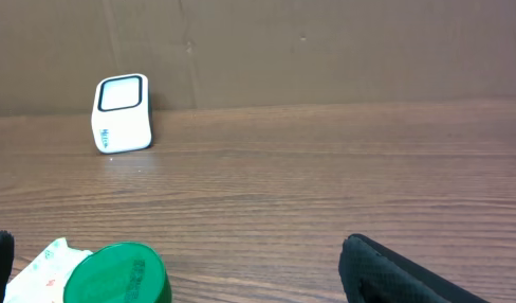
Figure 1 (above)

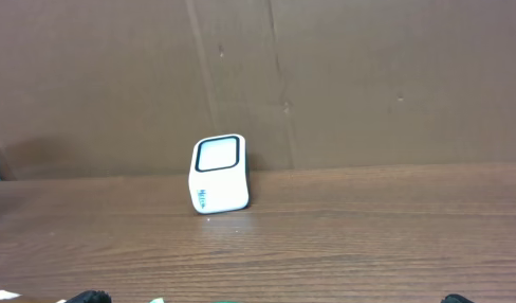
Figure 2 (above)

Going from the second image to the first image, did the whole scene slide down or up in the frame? up
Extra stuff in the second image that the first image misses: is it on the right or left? left
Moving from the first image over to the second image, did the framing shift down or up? up
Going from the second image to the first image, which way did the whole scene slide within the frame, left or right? left
